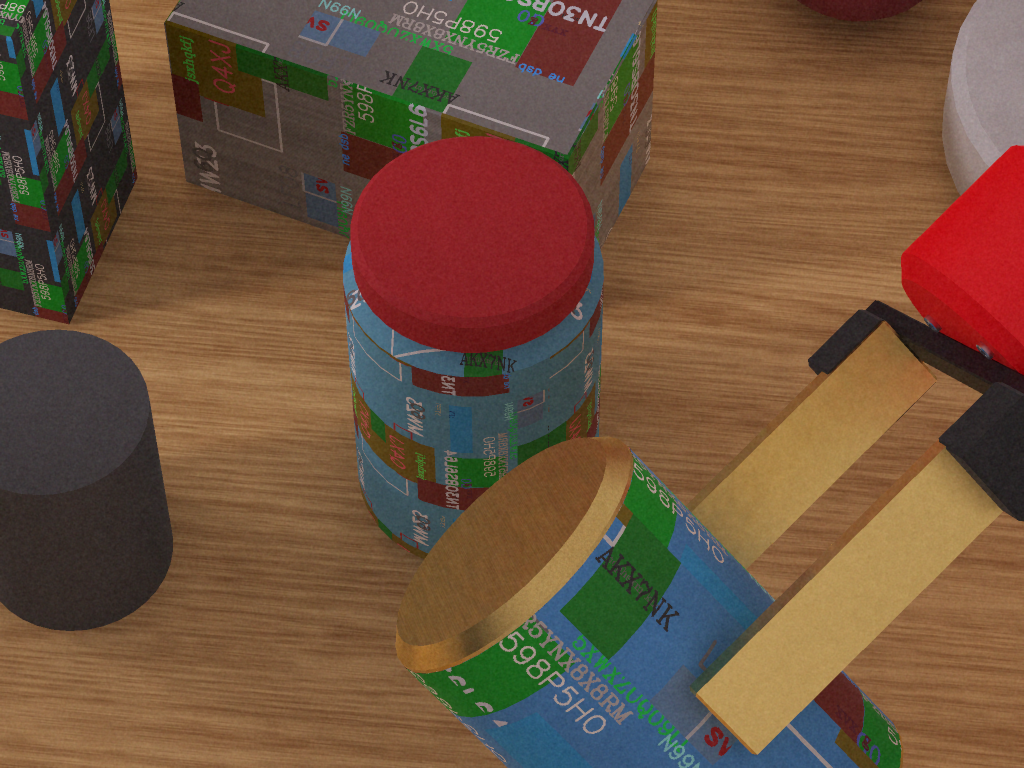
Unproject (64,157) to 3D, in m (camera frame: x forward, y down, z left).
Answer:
(0.929, -0.067, 0.132)

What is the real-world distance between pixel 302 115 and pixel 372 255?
0.421 feet

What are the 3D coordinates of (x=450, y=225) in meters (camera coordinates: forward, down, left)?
(0.838, -0.042, 0.016)

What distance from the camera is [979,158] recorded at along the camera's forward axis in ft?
3.181

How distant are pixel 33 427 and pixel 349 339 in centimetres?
9.0

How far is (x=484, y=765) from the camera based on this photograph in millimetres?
881

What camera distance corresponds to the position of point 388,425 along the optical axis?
2.848 ft

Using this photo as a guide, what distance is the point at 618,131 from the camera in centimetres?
95.6

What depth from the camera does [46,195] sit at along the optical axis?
0.921m

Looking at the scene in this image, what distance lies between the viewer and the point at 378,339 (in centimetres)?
84.0

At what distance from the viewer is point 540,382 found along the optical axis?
84.4cm

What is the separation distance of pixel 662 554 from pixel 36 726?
9.58 inches

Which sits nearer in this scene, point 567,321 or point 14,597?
point 567,321

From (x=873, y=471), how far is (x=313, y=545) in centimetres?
16.8

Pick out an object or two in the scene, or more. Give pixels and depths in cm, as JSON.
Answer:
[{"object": "cylinder", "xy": [78, 483], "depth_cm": 85.1}, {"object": "box", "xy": [402, 86], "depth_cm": 92.6}]

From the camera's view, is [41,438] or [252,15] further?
[252,15]

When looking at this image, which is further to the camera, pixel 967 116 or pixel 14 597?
pixel 967 116

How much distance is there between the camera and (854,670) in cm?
89.8
